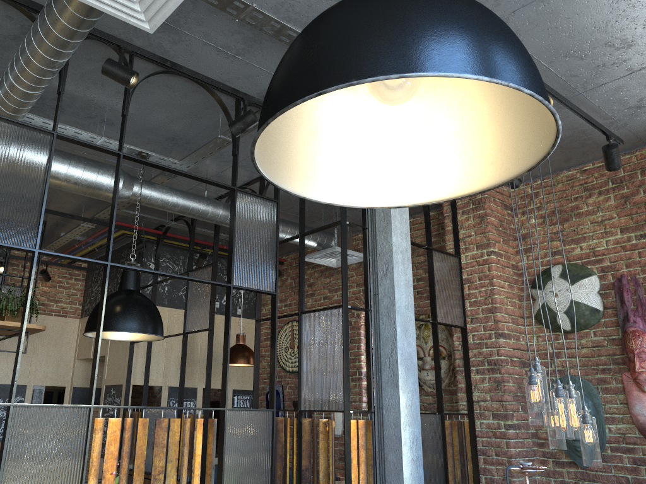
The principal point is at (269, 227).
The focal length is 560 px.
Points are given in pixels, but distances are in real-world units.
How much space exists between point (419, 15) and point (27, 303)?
7.08 ft

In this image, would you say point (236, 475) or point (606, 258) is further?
point (606, 258)

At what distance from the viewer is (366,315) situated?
3.83m

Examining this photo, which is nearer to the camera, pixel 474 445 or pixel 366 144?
pixel 366 144

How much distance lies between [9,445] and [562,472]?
3751 millimetres

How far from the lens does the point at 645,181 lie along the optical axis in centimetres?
402

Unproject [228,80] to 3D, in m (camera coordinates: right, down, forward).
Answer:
(-0.26, -0.89, 3.38)

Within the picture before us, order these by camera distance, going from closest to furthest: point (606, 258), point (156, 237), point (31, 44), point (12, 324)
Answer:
point (31, 44)
point (606, 258)
point (12, 324)
point (156, 237)

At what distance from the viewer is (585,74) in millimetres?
3242

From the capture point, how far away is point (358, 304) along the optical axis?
5.95m

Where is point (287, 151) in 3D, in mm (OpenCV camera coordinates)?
(36, -160, 1170)

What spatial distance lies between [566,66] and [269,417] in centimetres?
260

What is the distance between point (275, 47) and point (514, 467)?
2.50 metres

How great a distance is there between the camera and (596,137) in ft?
13.0

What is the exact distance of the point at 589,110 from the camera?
11.9 ft

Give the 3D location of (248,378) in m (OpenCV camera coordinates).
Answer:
(-0.27, 1.88, 6.94)

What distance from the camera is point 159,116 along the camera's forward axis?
150 inches

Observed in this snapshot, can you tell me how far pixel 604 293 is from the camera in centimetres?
407

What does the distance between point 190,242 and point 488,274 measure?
2.75 meters

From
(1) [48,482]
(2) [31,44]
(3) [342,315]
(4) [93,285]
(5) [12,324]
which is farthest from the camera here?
(4) [93,285]

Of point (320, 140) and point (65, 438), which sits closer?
point (320, 140)

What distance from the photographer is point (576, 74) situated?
3239 millimetres

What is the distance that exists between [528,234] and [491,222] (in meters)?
0.36
